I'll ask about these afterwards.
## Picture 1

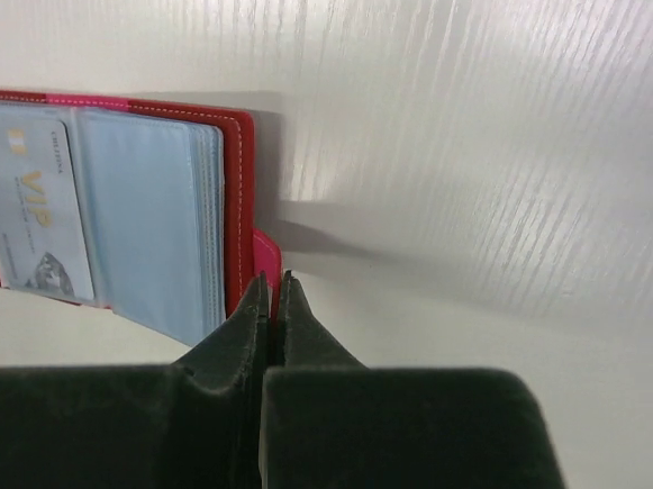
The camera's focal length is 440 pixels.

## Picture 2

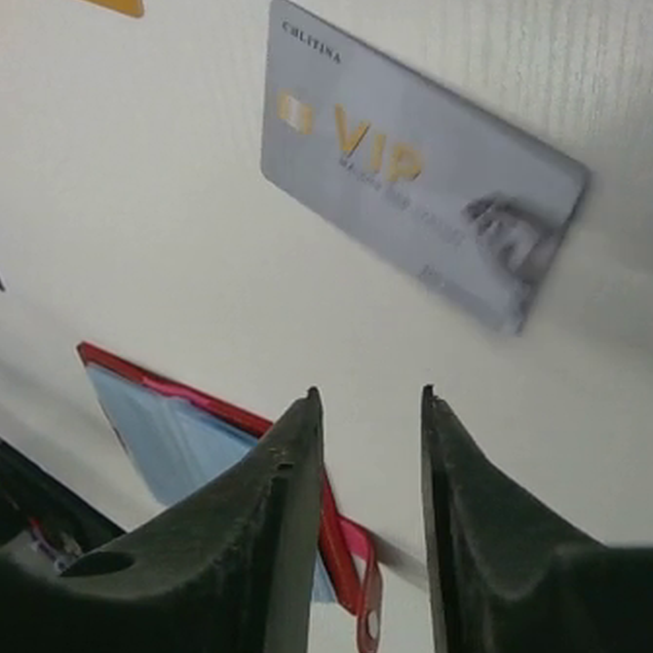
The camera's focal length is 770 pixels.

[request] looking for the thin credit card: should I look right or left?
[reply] right
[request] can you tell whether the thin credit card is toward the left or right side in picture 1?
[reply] left
